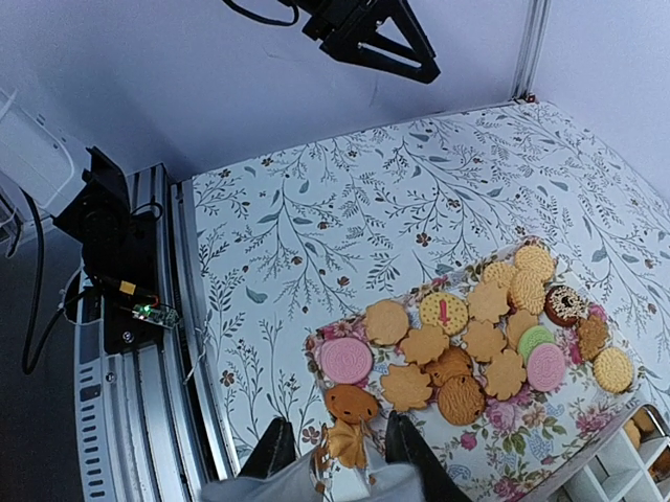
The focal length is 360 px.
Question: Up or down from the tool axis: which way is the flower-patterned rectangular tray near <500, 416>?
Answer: down

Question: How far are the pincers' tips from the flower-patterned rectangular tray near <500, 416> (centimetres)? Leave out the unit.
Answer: 23.5

